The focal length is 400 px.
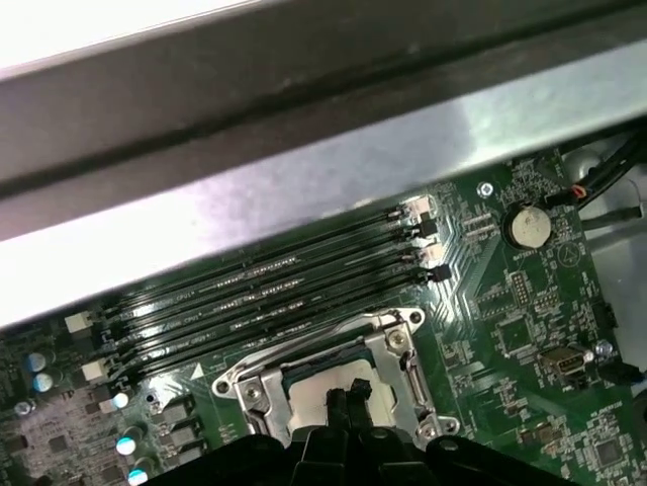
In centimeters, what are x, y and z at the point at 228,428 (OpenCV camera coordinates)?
(-4.3, 8.3, 18.3)

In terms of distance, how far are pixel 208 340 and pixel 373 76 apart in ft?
0.547

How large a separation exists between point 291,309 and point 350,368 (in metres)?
0.038

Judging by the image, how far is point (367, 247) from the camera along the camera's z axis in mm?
186

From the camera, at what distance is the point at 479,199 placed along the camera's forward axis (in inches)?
7.65

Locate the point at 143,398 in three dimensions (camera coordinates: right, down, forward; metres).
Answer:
(-0.081, 0.068, 0.179)

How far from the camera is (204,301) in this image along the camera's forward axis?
7.08 inches

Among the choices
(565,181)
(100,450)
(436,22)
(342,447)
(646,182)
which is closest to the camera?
(436,22)

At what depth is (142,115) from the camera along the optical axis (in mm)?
32

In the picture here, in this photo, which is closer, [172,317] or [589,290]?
[172,317]

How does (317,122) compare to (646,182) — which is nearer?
(317,122)

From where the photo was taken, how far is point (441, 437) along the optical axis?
10.9 centimetres

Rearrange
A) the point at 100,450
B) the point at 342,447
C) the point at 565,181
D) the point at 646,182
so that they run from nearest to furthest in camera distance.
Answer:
the point at 342,447
the point at 100,450
the point at 565,181
the point at 646,182

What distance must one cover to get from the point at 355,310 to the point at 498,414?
90 millimetres

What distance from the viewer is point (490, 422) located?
19.6cm

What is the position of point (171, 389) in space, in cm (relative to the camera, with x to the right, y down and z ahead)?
(-6.8, 6.4, 18.0)

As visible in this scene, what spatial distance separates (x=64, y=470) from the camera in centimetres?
17.6

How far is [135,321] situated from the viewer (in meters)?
0.177

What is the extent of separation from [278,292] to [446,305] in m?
0.081

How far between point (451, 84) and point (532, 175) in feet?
0.613

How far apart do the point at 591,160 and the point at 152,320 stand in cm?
23.9

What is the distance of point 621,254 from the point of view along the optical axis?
21.9cm

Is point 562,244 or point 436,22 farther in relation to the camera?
point 562,244
